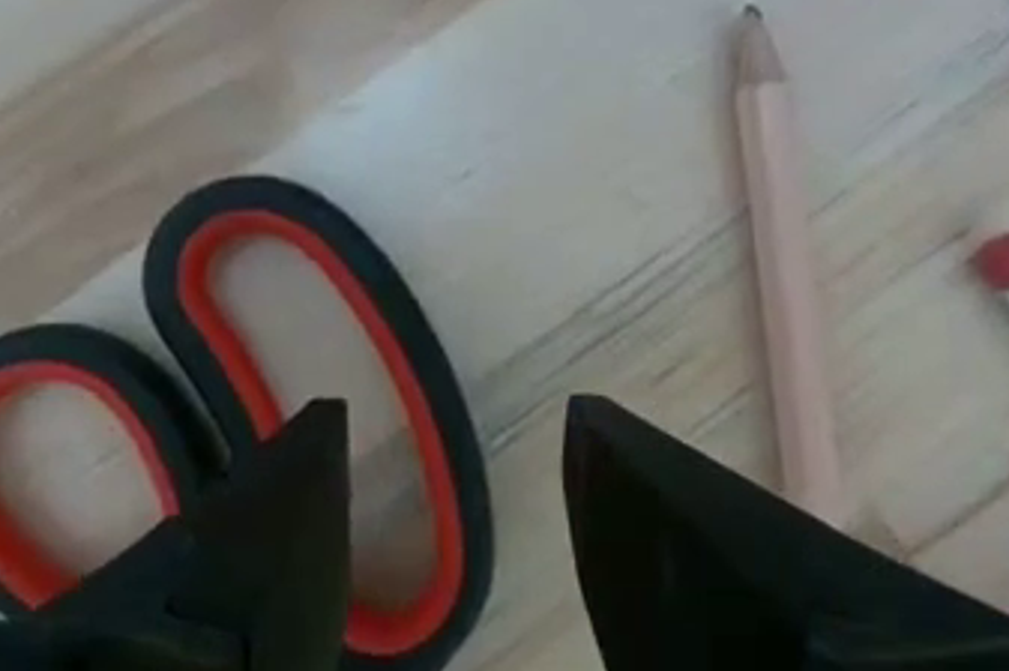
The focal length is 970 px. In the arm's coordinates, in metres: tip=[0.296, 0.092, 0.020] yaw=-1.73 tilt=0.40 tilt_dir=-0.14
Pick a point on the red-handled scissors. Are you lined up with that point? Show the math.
Red-handled scissors: at (426, 390)
Going straight down, the gripper lands at: (454, 421)
Gap right in the image ≈ -0.004 m
Gap up in the image ≈ 0.003 m
Image right, in the arm's axes = (cos(yaw), sin(yaw)) = (cos(-1.73), sin(-1.73)) = (-0.159, -0.987)
Image up, in the arm's axes = (-sin(yaw), cos(yaw)) = (0.987, -0.159)
Move = gap right · image right + gap up · image up = -0.004 · (-0.159, -0.987) + 0.003 · (0.987, -0.159) = (0.004, 0.003) m
Target = tip + move = (0.296, 0.092) + (0.004, 0.003) = (0.300, 0.095) m
Length of the move = √(0.004² + 0.003²) = 0.005 m
Lined up (within 0.02 m)? 0.005 < 0.02, so yes
